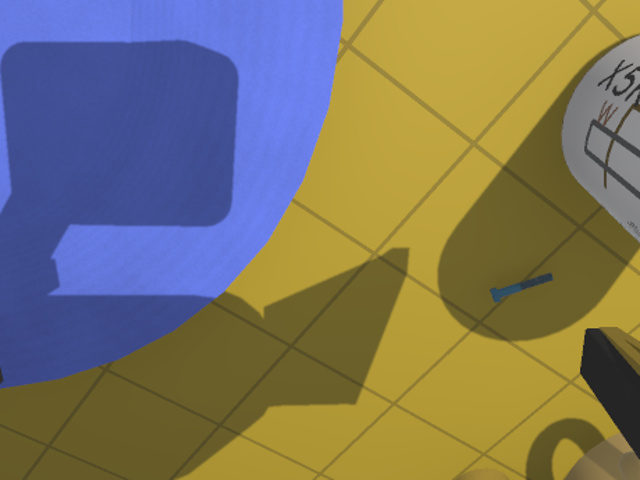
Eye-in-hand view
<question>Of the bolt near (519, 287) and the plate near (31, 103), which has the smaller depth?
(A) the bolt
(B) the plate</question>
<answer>B</answer>
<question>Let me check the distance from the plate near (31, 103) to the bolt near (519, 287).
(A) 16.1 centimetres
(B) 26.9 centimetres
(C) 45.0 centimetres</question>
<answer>A</answer>
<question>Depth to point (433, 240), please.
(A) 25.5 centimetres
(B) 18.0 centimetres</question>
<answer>B</answer>
